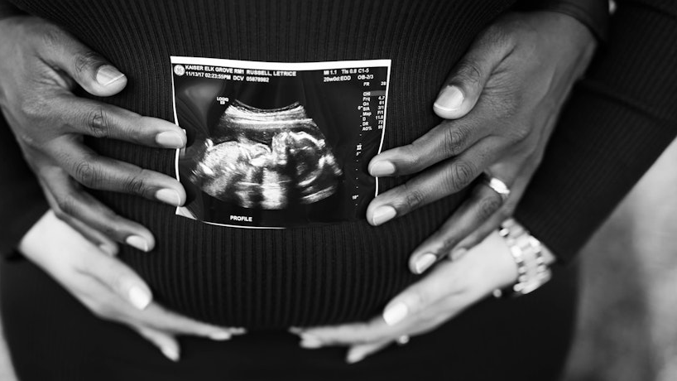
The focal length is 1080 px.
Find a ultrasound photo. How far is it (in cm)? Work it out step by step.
Position in the image: (278, 140)
Edges: (178, 152), (383, 132)
Size in pixels = √((383 - 178)² + (152 - 132)²) = 206 px
Physical size ≈ 10.3 cm
Distance from the camera = focal length × physical size / size in pixels = 1080 × 10.3 / 206 = 54.0 cm
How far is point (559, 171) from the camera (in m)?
0.625
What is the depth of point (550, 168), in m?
0.631
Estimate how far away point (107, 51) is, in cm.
55.9
